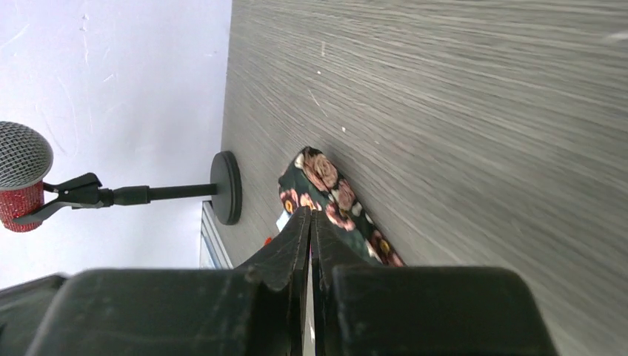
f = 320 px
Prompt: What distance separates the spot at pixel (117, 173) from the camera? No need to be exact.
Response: approximately 53 centimeters

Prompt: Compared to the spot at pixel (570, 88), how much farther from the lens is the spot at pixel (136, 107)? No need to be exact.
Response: approximately 38 centimeters

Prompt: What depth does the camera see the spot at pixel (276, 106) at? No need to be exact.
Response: approximately 32 centimeters

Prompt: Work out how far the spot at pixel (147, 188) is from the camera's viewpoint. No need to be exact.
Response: approximately 42 centimeters

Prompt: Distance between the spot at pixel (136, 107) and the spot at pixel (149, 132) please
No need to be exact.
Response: approximately 4 centimeters

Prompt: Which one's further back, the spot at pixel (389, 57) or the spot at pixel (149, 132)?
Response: the spot at pixel (149, 132)

